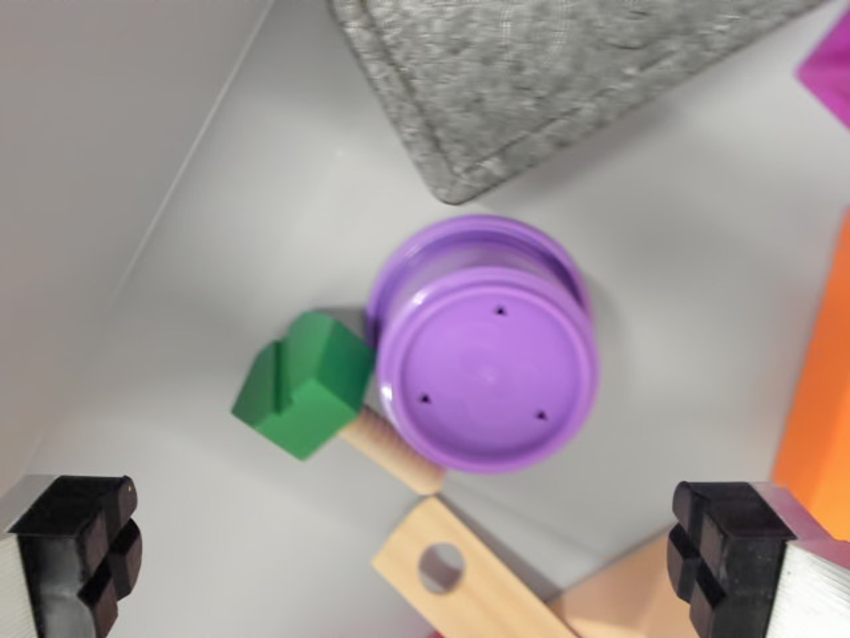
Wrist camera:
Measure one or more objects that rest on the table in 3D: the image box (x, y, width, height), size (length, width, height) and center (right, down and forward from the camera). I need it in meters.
- purple plastic cup: [367, 215, 232, 258]; [0.051, 0.051, 0.035]; [0.013, 0.004, 0.160] m

